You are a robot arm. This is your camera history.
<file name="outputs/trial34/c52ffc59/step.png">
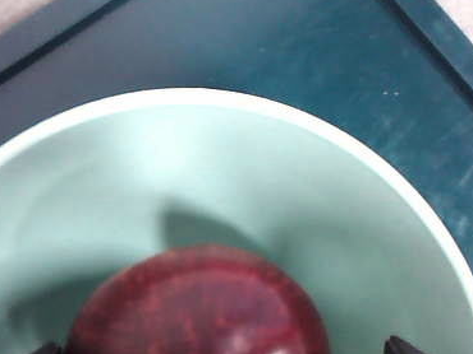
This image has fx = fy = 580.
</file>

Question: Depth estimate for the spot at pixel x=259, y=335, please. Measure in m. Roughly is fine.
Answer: 0.10

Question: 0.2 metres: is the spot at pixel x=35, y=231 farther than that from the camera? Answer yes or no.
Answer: No.

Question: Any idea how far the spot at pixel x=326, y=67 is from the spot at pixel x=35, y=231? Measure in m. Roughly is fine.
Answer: 0.11

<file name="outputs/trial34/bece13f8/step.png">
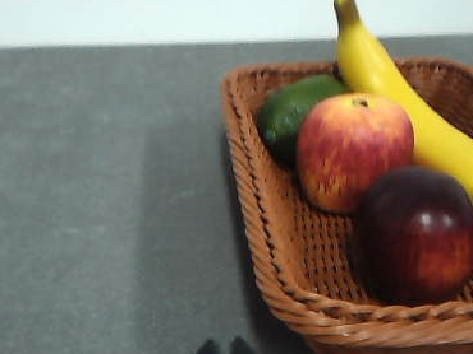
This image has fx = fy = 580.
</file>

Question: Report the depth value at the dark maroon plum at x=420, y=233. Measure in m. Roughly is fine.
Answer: 0.27

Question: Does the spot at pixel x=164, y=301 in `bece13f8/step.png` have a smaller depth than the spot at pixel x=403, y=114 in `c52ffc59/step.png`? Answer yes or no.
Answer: No.

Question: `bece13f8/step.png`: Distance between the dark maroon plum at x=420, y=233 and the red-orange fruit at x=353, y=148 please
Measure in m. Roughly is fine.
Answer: 0.08

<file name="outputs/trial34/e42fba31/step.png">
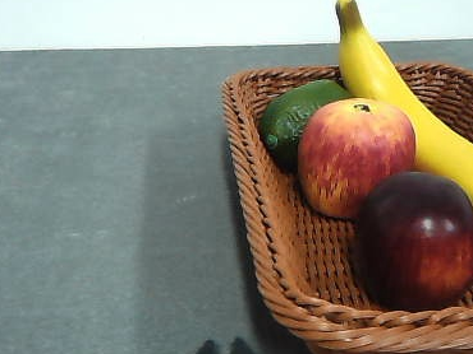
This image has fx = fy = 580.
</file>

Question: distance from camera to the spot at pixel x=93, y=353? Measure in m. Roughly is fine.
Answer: 0.28

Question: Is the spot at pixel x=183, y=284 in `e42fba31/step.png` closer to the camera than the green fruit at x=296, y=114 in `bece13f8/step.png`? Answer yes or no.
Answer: Yes.

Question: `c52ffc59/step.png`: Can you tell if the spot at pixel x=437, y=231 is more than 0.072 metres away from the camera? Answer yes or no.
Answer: Yes.

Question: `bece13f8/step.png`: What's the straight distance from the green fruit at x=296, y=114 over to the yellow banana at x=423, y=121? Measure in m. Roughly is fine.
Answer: 0.08

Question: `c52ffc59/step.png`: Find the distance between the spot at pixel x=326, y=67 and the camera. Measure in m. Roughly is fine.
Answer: 0.20

